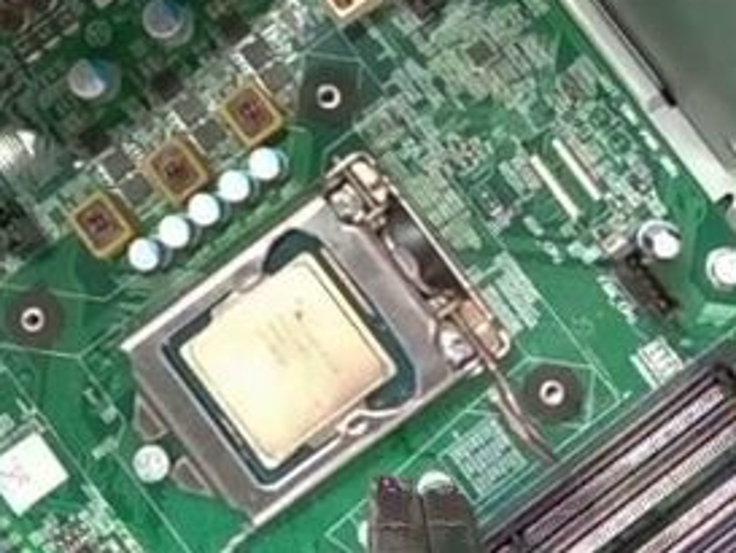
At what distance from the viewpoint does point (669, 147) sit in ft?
0.712

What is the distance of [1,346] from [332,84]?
0.086m

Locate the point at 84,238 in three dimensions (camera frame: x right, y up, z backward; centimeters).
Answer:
(-5.6, 0.8, -21.1)

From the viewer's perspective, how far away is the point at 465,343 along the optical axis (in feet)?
0.713

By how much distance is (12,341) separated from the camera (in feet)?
0.720

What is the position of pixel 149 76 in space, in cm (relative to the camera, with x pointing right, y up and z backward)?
(-4.5, 4.1, -21.6)

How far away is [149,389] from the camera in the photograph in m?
0.217

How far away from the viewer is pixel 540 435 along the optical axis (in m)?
0.220

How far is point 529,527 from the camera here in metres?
0.214

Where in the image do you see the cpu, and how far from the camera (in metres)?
[287,357], 0.213 metres

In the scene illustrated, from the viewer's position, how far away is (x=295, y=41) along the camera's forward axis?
0.216 metres

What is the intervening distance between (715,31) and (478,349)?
7.6 centimetres

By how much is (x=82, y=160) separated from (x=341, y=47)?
0.058 meters

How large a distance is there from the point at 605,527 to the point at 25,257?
128 mm

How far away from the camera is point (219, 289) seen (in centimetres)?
21.5

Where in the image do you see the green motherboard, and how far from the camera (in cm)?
(570,244), 21.8 cm
